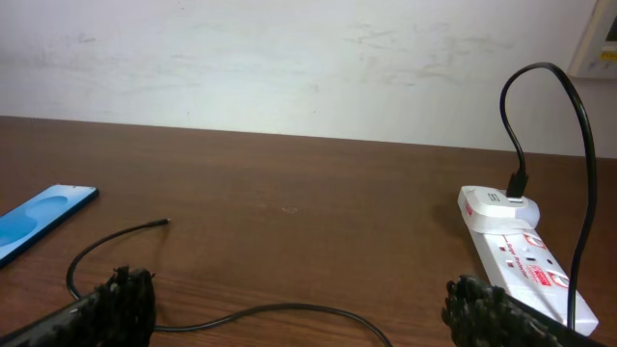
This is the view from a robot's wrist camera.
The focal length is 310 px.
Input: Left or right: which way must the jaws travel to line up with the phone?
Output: Left.
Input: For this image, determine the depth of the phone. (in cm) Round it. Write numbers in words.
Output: Thirty-eight centimetres.
